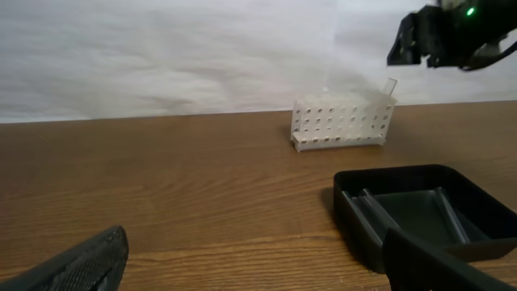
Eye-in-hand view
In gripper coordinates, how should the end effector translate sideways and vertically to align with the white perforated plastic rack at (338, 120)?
Right 143 millimetres; down 94 millimetres
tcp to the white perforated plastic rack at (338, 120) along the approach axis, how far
378 millimetres
